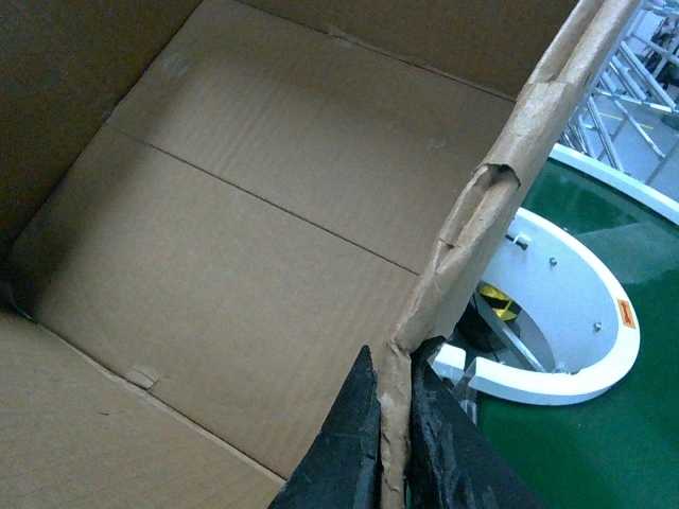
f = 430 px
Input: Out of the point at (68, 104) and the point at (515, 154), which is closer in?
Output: the point at (515, 154)
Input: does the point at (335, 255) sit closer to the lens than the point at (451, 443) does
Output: no
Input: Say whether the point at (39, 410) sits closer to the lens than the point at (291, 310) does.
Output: yes
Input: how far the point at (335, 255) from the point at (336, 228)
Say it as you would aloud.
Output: two centimetres
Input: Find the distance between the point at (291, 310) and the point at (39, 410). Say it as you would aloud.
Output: fourteen centimetres
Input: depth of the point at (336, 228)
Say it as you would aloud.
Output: twenty-nine centimetres
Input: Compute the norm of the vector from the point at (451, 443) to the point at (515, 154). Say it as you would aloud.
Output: six centimetres
